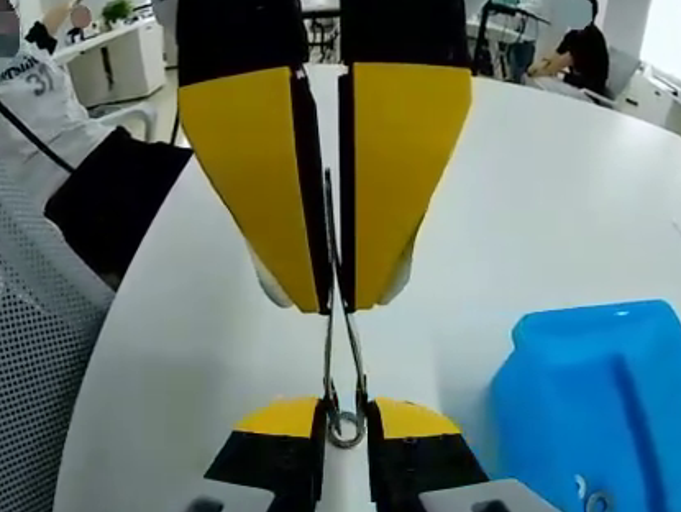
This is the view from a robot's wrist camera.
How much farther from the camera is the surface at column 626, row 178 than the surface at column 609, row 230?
8.2 cm
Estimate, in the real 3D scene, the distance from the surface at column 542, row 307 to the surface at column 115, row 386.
26.7 cm
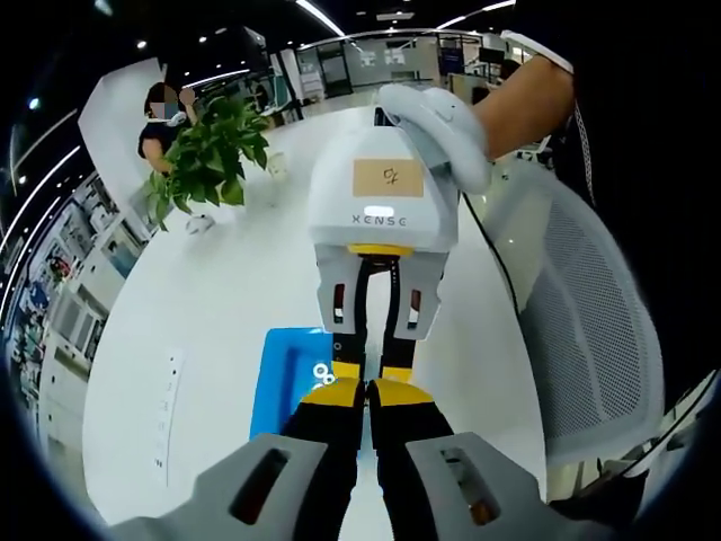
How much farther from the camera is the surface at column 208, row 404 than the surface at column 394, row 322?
11.6 cm
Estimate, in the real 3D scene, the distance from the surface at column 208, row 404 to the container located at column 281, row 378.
15.1 cm
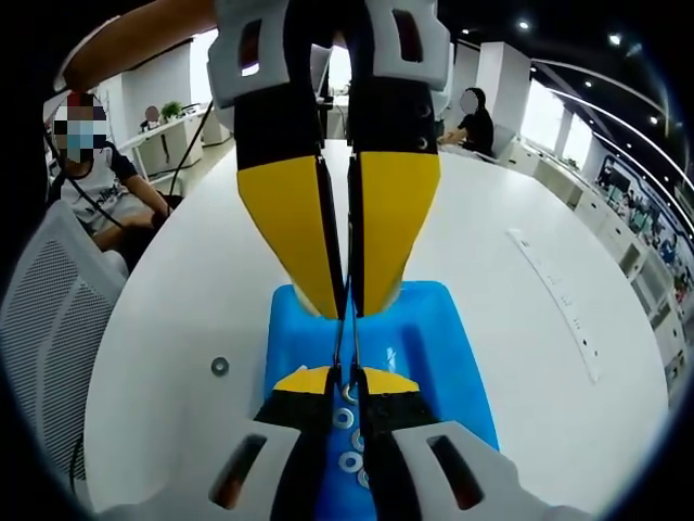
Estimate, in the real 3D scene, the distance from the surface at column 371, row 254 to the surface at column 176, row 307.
21.8 cm
